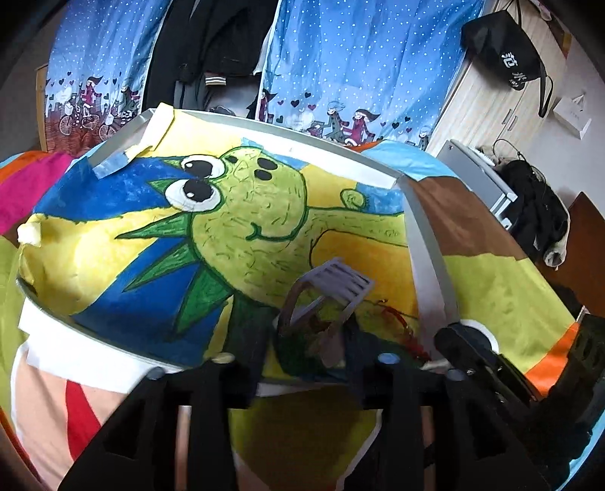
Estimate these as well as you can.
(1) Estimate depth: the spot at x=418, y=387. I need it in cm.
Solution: Around 6.2 centimetres.
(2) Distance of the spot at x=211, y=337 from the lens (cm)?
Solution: About 13.0 centimetres.
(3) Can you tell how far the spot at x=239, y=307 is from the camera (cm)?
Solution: 14.8 centimetres from the camera.
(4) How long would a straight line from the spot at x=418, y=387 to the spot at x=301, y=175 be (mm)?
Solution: About 237 millimetres apart.
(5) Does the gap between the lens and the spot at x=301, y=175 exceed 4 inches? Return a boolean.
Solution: true
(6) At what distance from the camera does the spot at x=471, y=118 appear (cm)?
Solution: It's about 67.1 centimetres away.
